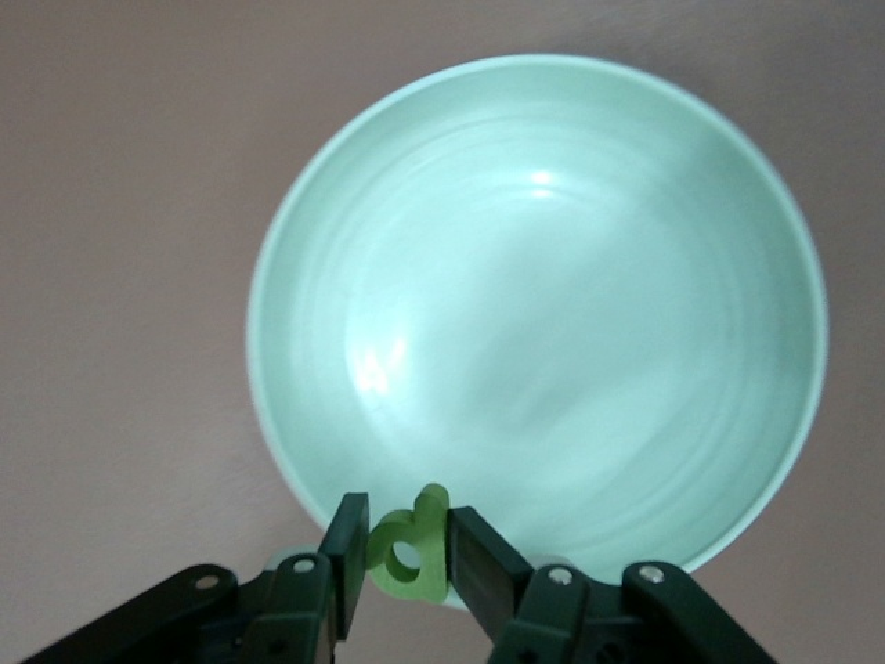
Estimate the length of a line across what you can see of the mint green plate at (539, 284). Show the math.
Real size ≈ 19.6 cm
Opposite edges: (261, 253), (823, 364)
Size in pixels = √((823 - 261)² + (364 - 253)²) = 573 px
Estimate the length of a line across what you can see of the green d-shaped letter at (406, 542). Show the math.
Real size ≈ 2.1 cm
Opposite edges: (368, 542), (444, 543)
Size in pixels = √((444 - 368)² + (543 - 542)²) = 76 px
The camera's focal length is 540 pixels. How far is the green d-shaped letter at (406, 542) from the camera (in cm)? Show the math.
Distance = focal length · real size / size in pixels = 540 · 2.1 / 76 = 14.9 cm
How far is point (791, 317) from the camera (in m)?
0.188
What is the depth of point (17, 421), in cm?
24.6
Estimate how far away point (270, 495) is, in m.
0.239
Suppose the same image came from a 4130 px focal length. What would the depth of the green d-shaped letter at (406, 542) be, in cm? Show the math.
Distance = focal length · real size / size in pixels = 4130 · 2.1 / 76 = 114.1 cm
